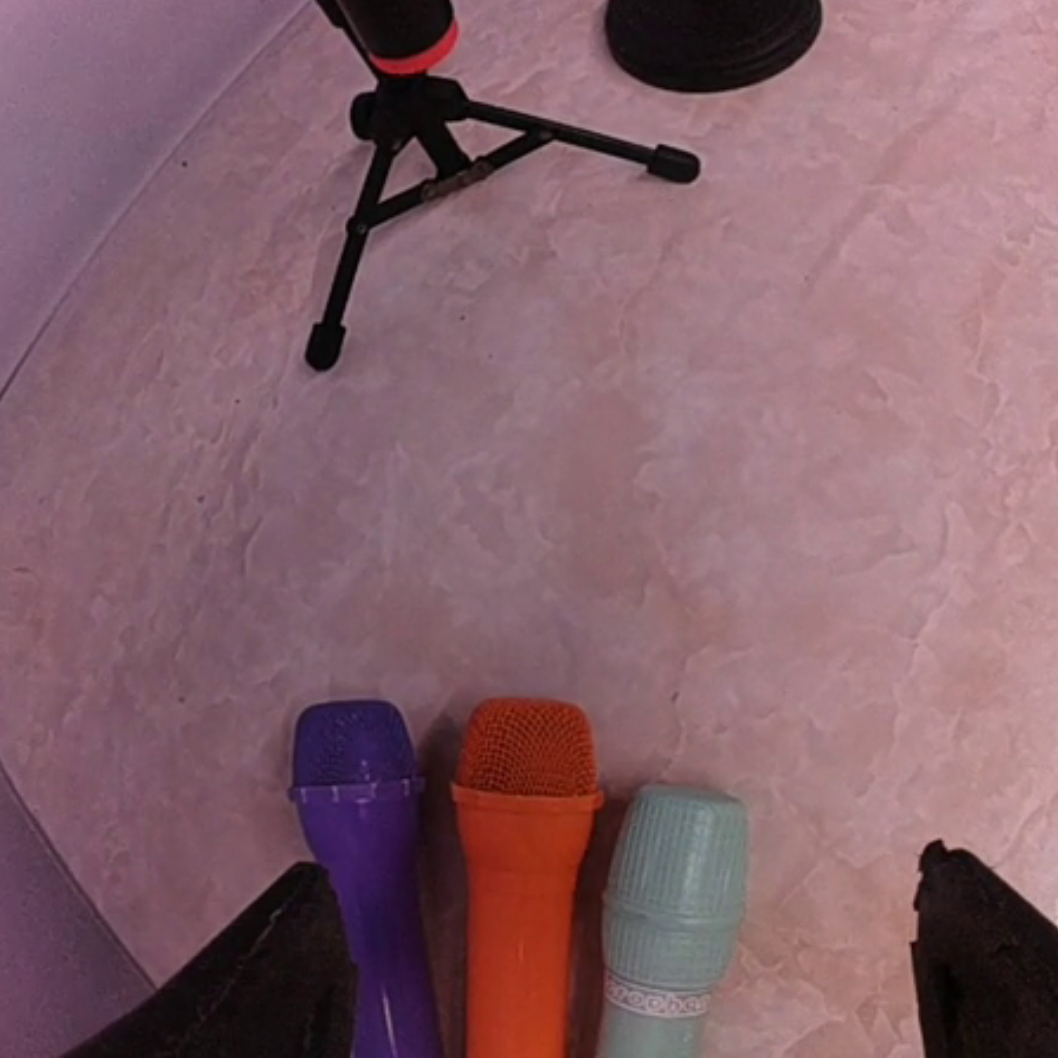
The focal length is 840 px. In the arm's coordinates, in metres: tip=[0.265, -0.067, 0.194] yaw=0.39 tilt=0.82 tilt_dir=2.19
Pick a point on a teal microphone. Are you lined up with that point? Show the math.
Teal microphone: at (673, 914)
Going straight down, the gripper lands at: (763, 814)
Error right in the image ≈ -0.024 m
Error up in the image ≈ -0.028 m
Image right, in the arm's axes = (cos(yaw), sin(yaw)) = (cos(0.39), sin(0.39)) = (0.925, 0.380)
Image up, in the arm's axes = (-sin(yaw), cos(yaw)) = (-0.380, 0.925)
Move = error right * image right + error up * image up = -0.024 * (0.925, 0.380) + (-0.028) * (-0.380, 0.925) = (-0.012, -0.035) m
Target = tip + move = (0.265, -0.067) + (-0.012, -0.035) = (0.253, -0.102) m
Length of the move = sqrt((-0.012)^2 + (-0.035)^2) = 0.037 m
Lined up (within 0.02 m)? 0.037 >= 0.02, so no
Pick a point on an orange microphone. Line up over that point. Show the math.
Orange microphone: at (526, 784)
Going straight down, the gripper lands at: (763, 814)
Error right in the image ≈ -0.067 m
Error up in the image ≈ 0.013 m
Image right, in the arm's axes = (cos(yaw), sin(yaw)) = (cos(0.39), sin(0.39)) = (0.925, 0.380)
Image up, in the arm's axes = (-sin(yaw), cos(yaw)) = (-0.380, 0.925)
Move = error right * image right + error up * image up = -0.067 * (0.925, 0.380) + 0.013 * (-0.380, 0.925) = (-0.067, -0.013) m
Target = tip + move = (0.265, -0.067) + (-0.067, -0.013) = (0.198, -0.080) m
Length of the move = sqrt((-0.067)^2 + (-0.013)^2) = 0.068 m
Lined up before the move (within 0.02 m)? 0.068 >= 0.02, so no
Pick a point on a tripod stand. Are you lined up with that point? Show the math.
Tripod stand: at (410, 110)
Going straight down, the gripper lands at: (763, 814)
Error right in the image ≈ -0.112 m
Error up in the image ≈ 0.265 m
Image right, in the arm's axes = (cos(yaw), sin(yaw)) = (cos(0.39), sin(0.39)) = (0.925, 0.380)
Image up, in the arm's axes = (-sin(yaw), cos(yaw)) = (-0.380, 0.925)
Move = error right * image right + error up * image up = -0.112 * (0.925, 0.380) + 0.265 * (-0.380, 0.925) = (-0.204, 0.203) m
Target = tip + move = (0.265, -0.067) + (-0.204, 0.203) = (0.061, 0.136) m
Length of the move = sqrt((-0.204)^2 + 0.203^2) = 0.288 m
Lined up (within 0.02 m)? 0.288 >= 0.02, so no
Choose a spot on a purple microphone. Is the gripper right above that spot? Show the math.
Purple microphone: at (358, 784)
Going straight down, the gripper lands at: (763, 814)
Error right in the image ≈ -0.127 m
Error up in the image ≈ 0.011 m
Image right, in the arm's axes = (cos(yaw), sin(yaw)) = (cos(0.39), sin(0.39)) = (0.925, 0.380)
Image up, in the arm's axes = (-sin(yaw), cos(yaw)) = (-0.380, 0.925)
Move = error right * image right + error up * image up = -0.127 * (0.925, 0.380) + 0.011 * (-0.380, 0.925) = (-0.122, -0.038) m
Target = tip + move = (0.265, -0.067) + (-0.122, -0.038) = (0.143, -0.105) m
Length of the move = sqrt((-0.122)^2 + (-0.038)^2) = 0.128 m
Lined up (within 0.02 m)? 0.128 >= 0.02, so no
